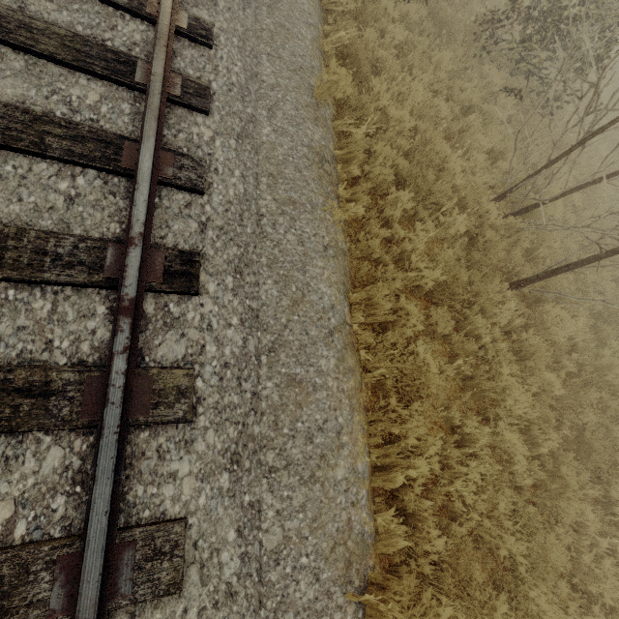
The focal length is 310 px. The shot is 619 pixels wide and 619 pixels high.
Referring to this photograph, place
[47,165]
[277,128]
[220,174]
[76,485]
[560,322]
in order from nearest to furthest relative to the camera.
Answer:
[76,485] < [47,165] < [220,174] < [277,128] < [560,322]

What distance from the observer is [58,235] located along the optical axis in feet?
7.29

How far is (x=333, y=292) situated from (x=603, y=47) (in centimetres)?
862

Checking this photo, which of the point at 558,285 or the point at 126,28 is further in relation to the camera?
the point at 558,285

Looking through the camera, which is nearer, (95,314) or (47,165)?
(95,314)

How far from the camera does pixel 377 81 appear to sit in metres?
5.00

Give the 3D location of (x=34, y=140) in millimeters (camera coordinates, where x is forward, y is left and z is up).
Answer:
(2346, 2085, 1279)

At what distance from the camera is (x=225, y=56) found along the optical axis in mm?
3574

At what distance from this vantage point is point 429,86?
6.82 metres

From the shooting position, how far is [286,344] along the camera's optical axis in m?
2.95

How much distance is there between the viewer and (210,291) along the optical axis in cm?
263

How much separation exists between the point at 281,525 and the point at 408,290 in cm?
347

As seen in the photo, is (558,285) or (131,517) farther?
(558,285)

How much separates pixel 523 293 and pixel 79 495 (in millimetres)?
6786

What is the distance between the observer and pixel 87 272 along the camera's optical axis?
7.31ft

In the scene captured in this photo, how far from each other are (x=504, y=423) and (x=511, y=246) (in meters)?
3.27

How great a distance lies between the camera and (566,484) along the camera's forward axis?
14.0ft

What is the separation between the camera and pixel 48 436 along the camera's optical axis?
6.26 feet

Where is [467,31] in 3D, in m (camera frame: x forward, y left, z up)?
(7.36, -3.76, 6.61)

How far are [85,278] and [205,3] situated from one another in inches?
148

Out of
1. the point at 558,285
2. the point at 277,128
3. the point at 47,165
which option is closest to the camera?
the point at 47,165

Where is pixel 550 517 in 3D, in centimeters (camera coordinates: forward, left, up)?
(419, -326, -282)

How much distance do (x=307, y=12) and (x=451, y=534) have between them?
295 inches
